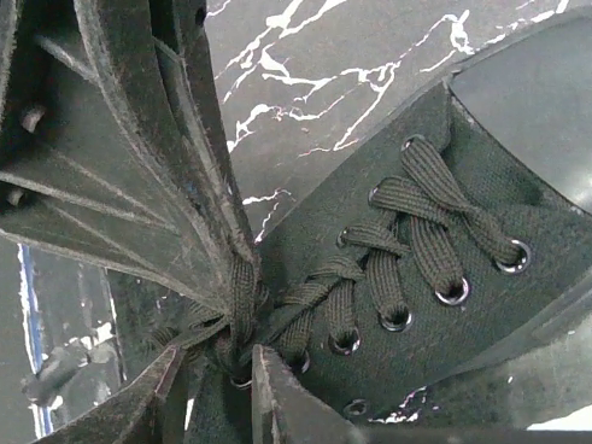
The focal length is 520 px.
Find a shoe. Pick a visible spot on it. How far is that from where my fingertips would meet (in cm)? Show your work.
Where the fingertips would meet: pixel (216, 357), depth ≈ 14.9 cm
Shoe: pixel (508, 199), depth ≈ 14.1 cm
Ahead = object depth − fingertip depth = 14.1 − 14.9 = -0.8 cm
Right of the fingertips ≈ 7.9 cm
Down from the fingertips ≈ -4.3 cm
Straight-line distance = √(ahead² + right² + down²) = √((-0.8)² + 7.9² + (-4.3)²) = 9.0 cm
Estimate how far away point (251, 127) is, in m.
0.247
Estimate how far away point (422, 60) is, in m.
0.203
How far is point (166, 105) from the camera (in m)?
0.119
